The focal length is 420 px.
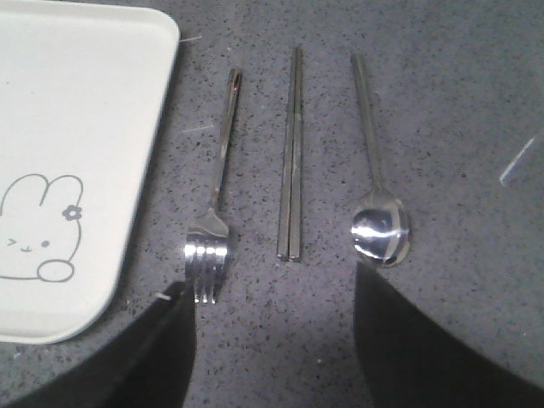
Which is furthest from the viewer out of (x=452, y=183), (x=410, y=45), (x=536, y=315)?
(x=410, y=45)

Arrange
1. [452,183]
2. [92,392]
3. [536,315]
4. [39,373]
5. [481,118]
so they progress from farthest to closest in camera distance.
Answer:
[481,118], [452,183], [536,315], [39,373], [92,392]

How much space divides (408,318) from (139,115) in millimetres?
259

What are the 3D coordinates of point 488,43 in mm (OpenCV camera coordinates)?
(182, -135, 356)

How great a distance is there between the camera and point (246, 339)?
0.229 meters

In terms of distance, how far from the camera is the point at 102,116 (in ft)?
0.977

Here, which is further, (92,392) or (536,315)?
(536,315)

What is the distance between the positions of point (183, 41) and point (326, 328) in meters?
0.250

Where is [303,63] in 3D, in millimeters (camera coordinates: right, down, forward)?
(25, -112, 336)

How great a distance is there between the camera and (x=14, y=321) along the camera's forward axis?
22.7 centimetres

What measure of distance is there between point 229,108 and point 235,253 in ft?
0.364

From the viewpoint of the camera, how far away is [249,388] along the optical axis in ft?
0.714

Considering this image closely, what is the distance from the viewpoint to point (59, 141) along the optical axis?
0.285m

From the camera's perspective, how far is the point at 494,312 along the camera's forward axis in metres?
0.243

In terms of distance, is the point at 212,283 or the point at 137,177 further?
the point at 137,177

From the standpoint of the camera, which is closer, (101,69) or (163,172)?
(163,172)

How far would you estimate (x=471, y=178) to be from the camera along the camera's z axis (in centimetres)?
28.7

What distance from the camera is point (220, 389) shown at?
0.217 meters

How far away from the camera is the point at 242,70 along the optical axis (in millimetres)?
329

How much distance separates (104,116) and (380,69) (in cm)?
21.3

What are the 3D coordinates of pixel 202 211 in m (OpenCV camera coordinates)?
(-0.044, 0.005, 0.266)

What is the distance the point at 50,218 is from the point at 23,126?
7.9 cm

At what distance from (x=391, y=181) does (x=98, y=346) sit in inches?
7.98
